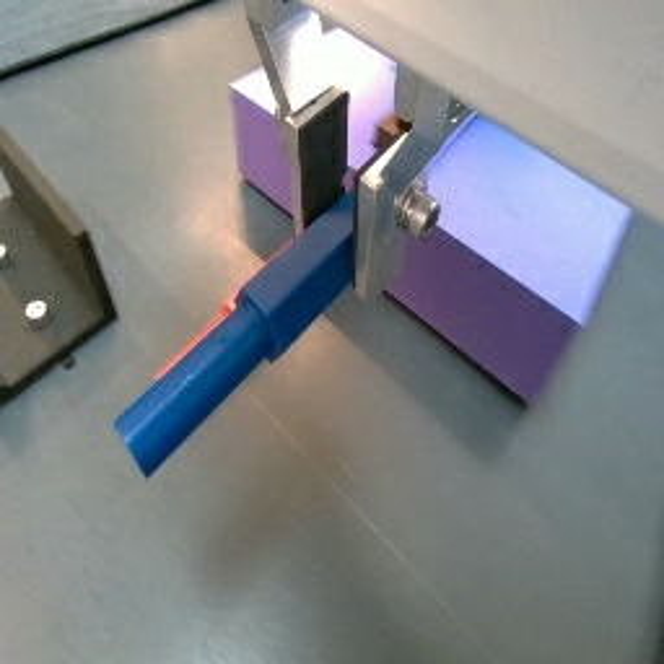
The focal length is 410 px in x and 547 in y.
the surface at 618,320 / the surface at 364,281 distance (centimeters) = 20.6
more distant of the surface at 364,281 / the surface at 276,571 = surface at 276,571
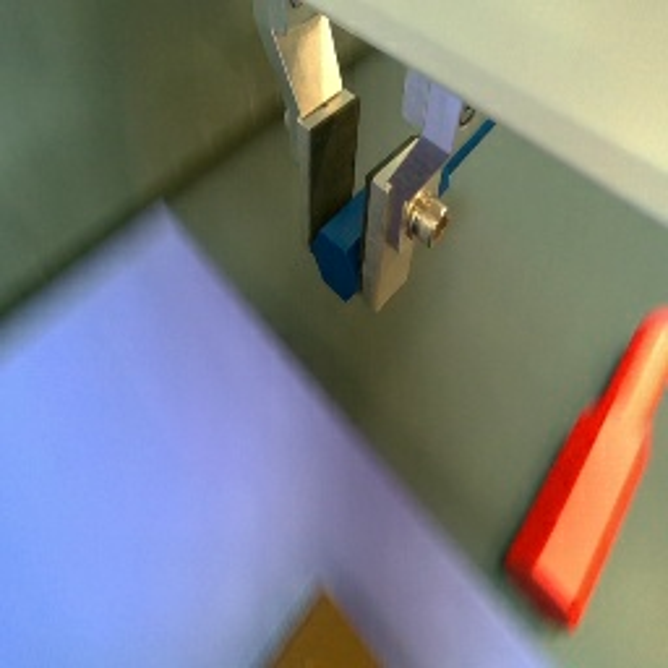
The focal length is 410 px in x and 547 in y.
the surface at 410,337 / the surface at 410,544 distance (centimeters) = 9.7
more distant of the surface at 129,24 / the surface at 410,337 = surface at 129,24
